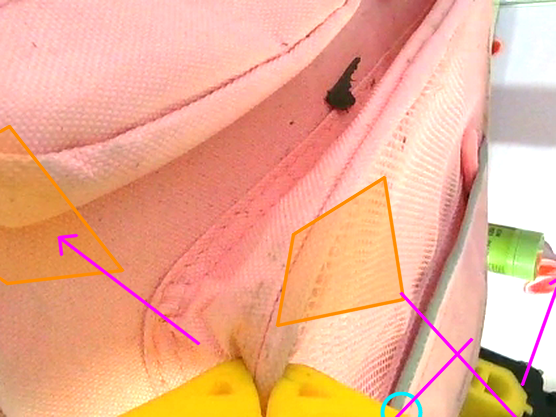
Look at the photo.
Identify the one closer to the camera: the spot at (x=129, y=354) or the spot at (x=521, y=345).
spot at (x=129, y=354)
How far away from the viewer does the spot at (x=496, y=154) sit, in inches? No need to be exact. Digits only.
28
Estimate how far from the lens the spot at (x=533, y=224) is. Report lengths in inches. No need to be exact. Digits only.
27
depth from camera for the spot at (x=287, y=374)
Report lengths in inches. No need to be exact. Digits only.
3
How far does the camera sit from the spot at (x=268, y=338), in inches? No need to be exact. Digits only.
3
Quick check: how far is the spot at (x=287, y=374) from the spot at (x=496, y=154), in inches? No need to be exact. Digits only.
27
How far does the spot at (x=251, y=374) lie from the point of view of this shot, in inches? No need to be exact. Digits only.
3
